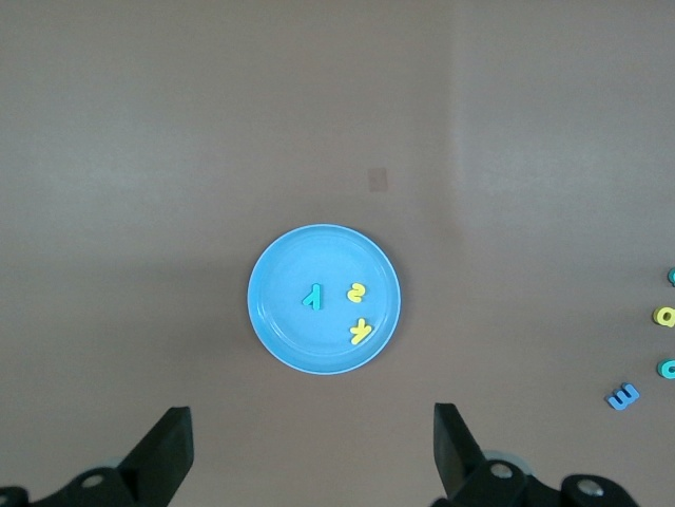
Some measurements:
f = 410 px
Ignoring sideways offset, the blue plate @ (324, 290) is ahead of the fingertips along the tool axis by 0.38 m.
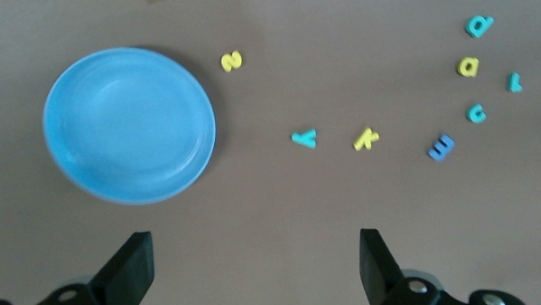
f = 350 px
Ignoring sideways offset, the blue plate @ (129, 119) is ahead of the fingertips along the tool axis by 0.27 m.
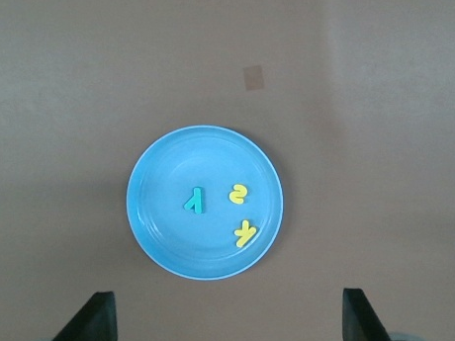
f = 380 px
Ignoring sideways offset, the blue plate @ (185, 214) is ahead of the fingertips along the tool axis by 0.33 m.
